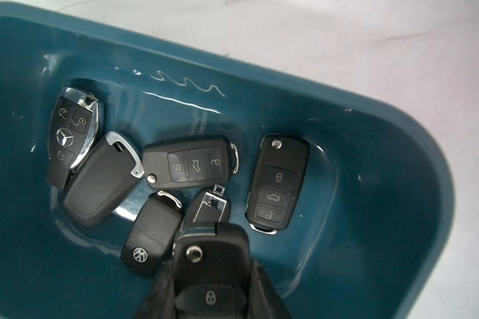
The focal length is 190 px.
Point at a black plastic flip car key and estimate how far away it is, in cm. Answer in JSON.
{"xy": [102, 182], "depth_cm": 14.3}
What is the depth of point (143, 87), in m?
0.141
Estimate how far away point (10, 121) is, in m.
0.119
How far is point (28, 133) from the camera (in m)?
0.131
